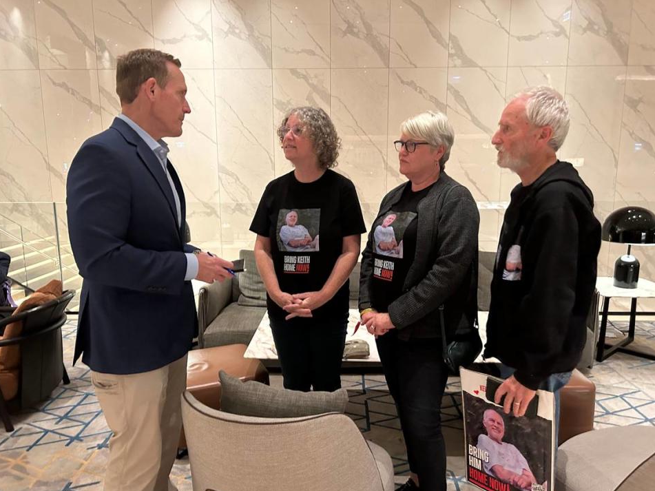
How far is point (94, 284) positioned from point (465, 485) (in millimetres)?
1966

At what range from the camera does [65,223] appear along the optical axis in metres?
5.10

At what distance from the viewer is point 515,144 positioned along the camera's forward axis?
155 cm

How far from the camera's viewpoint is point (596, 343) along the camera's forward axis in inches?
155

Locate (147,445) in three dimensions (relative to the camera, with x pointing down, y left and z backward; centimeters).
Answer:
(67, 60, -162)

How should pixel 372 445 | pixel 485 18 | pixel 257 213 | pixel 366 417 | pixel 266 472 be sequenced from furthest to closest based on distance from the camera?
1. pixel 485 18
2. pixel 366 417
3. pixel 257 213
4. pixel 372 445
5. pixel 266 472

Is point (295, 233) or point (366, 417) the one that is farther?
point (366, 417)

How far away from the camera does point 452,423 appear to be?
2927mm

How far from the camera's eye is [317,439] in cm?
132

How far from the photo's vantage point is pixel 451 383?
3475 mm

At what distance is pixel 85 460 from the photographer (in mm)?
2583

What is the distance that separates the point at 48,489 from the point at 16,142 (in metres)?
4.25

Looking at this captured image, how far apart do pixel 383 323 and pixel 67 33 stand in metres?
4.90

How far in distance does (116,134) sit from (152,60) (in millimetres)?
255

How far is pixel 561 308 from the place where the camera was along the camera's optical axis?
4.65 ft

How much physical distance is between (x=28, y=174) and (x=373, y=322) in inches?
197

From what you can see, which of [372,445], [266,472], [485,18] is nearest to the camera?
[266,472]

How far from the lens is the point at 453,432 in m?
2.82

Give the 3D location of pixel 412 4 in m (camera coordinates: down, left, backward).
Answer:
(-2.37, -0.84, -4.76)

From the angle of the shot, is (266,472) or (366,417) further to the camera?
(366,417)

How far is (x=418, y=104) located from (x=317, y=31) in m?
1.24

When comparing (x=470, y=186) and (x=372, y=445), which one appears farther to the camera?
(x=470, y=186)

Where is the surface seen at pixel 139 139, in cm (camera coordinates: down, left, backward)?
(-33, 59, -151)
